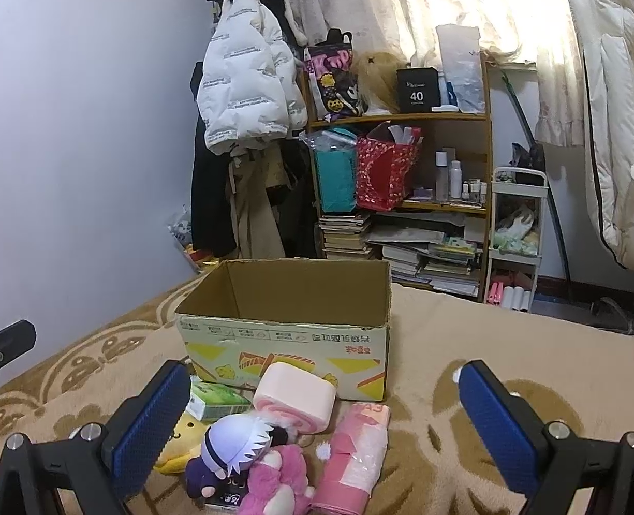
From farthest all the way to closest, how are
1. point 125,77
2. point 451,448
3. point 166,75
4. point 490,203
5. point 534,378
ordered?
point 166,75 → point 125,77 → point 490,203 → point 534,378 → point 451,448

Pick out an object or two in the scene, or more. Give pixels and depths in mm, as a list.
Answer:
- wooden shelf (451,207): 1042 mm
- open cardboard box (285,336): 316 mm
- pink roll cushion (296,397): 298 mm
- green tissue pack (215,401): 302 mm
- pink bear plush (272,502): 202 mm
- pink wrapped pack (356,455): 256 mm

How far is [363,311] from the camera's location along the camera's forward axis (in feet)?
1.49

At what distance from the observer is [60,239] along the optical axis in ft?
3.26

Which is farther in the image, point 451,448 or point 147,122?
point 147,122

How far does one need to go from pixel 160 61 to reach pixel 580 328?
1.78m

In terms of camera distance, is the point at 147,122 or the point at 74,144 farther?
the point at 147,122

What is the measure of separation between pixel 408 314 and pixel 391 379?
15.5cm

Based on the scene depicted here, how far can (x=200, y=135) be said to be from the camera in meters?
1.21

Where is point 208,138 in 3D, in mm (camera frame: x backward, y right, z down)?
(-980, -365, -400)

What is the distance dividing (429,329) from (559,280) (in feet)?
3.56

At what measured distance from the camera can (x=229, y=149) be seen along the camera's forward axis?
1.10m

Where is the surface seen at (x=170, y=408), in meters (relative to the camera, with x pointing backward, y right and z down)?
(-0.084, -0.046, 0.047)

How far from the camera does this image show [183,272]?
4.873 feet

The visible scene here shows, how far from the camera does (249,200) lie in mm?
1325

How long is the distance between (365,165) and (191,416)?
98.0 centimetres

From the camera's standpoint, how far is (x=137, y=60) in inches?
43.25

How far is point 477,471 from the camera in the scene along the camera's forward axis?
228 mm
